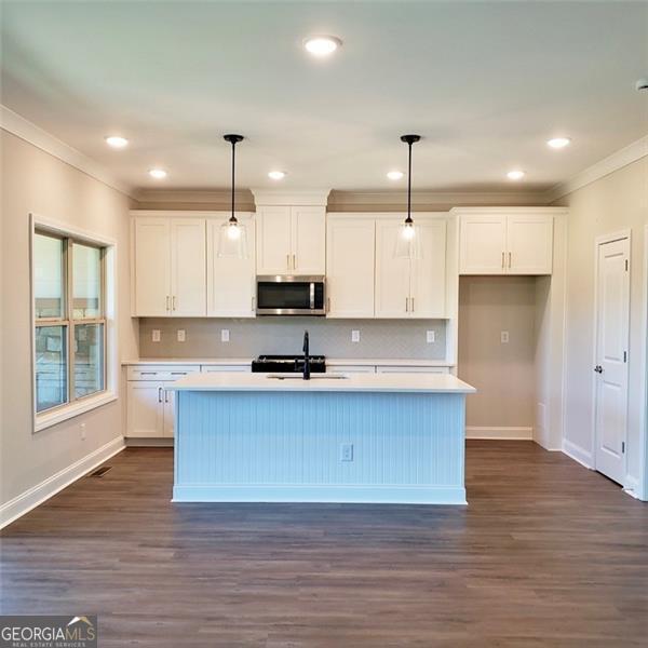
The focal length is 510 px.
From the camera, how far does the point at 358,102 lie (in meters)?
3.14

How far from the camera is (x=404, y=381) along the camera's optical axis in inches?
153

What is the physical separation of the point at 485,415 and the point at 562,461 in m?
1.04

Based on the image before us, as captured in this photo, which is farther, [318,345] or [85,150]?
[318,345]

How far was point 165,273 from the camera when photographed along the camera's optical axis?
18.3 ft

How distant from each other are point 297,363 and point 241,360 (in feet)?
3.41

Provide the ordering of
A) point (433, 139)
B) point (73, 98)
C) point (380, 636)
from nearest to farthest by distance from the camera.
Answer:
point (380, 636)
point (73, 98)
point (433, 139)

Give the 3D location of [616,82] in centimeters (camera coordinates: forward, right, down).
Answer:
(286, 164, -135)

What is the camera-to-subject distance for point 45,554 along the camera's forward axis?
3.01 meters

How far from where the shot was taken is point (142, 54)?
2572 millimetres

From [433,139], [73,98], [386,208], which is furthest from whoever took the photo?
[386,208]

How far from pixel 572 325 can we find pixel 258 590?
156 inches

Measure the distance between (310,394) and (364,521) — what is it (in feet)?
3.18

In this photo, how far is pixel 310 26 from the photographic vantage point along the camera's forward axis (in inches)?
90.7

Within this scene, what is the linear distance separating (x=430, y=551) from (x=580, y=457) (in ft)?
8.50

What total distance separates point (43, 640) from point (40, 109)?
3.04m

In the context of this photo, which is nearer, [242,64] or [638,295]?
[242,64]

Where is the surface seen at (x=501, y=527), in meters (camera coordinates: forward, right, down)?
(3.42, 1.19, 1.36)

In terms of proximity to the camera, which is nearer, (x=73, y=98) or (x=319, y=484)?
(x=73, y=98)

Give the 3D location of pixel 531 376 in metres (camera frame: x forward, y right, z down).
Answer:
(5.77, 2.35, 0.59)

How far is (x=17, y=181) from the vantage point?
11.5 feet

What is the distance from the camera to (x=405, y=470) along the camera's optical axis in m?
3.86

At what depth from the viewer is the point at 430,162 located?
4.48 meters
